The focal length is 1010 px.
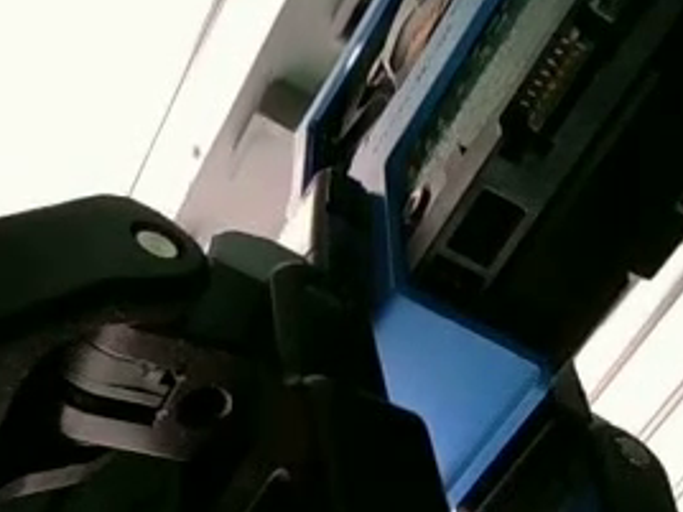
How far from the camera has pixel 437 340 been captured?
125 millimetres

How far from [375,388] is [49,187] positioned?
416mm

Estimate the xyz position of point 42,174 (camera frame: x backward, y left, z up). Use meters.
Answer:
(-0.490, 0.143, 0.038)

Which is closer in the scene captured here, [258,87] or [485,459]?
[485,459]

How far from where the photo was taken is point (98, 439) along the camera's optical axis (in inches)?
4.12

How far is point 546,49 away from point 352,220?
0.125 feet

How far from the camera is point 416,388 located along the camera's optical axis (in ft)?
0.41

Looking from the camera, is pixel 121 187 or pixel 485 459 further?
pixel 121 187

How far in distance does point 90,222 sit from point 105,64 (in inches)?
14.83

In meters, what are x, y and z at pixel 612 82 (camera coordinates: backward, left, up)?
(-0.120, -0.032, 0.020)

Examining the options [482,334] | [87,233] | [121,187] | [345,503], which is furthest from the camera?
[121,187]

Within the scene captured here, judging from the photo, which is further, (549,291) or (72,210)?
(549,291)

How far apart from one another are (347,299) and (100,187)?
1.280 ft

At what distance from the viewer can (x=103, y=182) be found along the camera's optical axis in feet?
1.61

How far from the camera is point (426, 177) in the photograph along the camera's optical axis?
14.7 centimetres

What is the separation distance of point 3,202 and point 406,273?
1.323 feet

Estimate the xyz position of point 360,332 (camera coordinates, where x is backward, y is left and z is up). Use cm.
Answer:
(-11.3, -0.2, -0.9)

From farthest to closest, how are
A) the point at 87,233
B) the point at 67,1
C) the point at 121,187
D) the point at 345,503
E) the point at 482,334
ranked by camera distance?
the point at 121,187
the point at 67,1
the point at 482,334
the point at 87,233
the point at 345,503

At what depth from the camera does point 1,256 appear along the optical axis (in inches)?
3.78

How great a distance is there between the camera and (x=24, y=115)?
47.8 cm

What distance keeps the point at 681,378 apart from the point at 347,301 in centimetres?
44.7

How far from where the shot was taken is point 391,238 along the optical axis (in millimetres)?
140

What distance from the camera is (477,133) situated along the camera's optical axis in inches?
5.31
